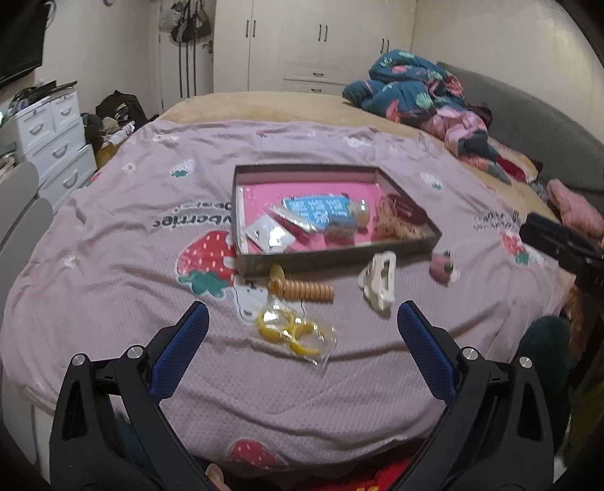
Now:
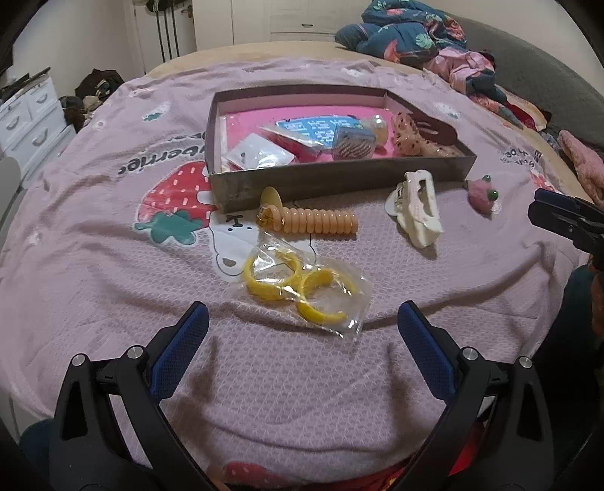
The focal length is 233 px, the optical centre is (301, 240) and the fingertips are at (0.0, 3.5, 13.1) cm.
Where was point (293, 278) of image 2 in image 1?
[288, 327]
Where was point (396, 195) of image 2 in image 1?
[366, 271]
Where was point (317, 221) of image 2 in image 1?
[306, 291]
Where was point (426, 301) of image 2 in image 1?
[376, 346]
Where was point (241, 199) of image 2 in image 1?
[257, 270]
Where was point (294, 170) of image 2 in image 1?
[294, 254]
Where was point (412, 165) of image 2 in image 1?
[384, 246]
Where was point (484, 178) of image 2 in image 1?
[444, 254]
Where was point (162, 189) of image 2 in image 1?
[194, 250]
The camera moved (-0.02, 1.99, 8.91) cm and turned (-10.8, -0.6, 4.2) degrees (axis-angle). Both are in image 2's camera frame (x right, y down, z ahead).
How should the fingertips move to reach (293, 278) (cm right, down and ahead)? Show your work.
Same point in image 1: (288, 327)
Lens distortion: small
Without the rotation = (288, 327) rotated by (10.8, 0.6, -4.2) degrees = (296, 280)
Disparity in x = 296 − 293 = 3 px, too small to triangulate
Depth ≈ 13.8 cm
Right of the camera = (x − centre x) × depth ÷ focal length = (293 − 301) × 13.8 ÷ 233 = -0.5 cm
Down from the camera = (y − centre y) × depth ÷ focal length = (278 − 240) × 13.8 ÷ 233 = 2.3 cm
From the fingertips = (right, down, depth) − fingertips = (-0.5, 2.3, 13.8) − (0.0, 3.5, 13.1) = (-0.5, -1.2, 0.7) cm
Between the fingers? maybe
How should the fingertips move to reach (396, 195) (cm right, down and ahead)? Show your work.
Same point in image 1: (366, 271)
Lens distortion: too large to triangulate
Depth ≈ 19.1 cm
Right of the camera ≈ 8.4 cm
Down from the camera ≈ -4.0 cm
From the fingertips = (right, down, depth) − fingertips = (8.4, -4.0, 19.1) − (0.0, 3.5, 13.1) = (8.4, -7.5, 6.0) cm
Between the fingers? no
